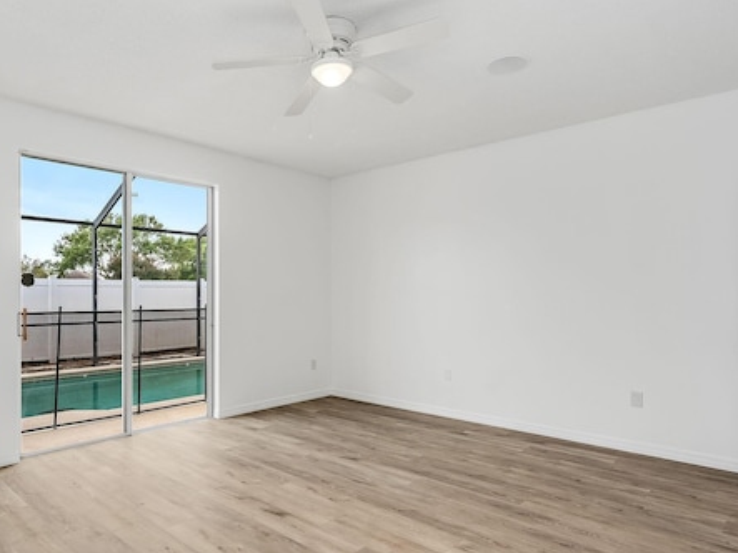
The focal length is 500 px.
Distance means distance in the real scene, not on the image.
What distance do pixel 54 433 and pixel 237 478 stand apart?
2029 mm

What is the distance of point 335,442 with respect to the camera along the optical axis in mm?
4285

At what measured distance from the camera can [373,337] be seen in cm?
591

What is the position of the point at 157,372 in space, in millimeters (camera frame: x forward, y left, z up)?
(5081, 2277, -1029)

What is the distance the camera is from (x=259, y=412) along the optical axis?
17.4 ft

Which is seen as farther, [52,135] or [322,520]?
[52,135]

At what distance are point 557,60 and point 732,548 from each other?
2889mm

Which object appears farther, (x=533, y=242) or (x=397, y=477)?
(x=533, y=242)

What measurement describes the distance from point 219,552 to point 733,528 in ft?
9.12

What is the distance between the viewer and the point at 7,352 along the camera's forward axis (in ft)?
11.5

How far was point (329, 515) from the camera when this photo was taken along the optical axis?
113 inches

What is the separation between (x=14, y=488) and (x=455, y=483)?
2962mm

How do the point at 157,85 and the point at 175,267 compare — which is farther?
the point at 175,267

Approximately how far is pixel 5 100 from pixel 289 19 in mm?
2503

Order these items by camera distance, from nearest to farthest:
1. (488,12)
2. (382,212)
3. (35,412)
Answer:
(488,12) → (35,412) → (382,212)

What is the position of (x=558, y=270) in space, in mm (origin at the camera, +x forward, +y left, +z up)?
(4667, -1683, 48)

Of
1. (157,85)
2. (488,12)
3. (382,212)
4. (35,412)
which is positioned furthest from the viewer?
(382,212)

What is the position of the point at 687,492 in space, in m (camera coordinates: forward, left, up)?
(3.41, -2.04, -1.40)

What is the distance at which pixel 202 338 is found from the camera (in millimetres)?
5079

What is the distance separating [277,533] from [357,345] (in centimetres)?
351

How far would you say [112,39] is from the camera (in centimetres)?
276

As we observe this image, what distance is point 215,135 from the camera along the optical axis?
15.0ft

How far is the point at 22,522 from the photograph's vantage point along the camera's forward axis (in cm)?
260
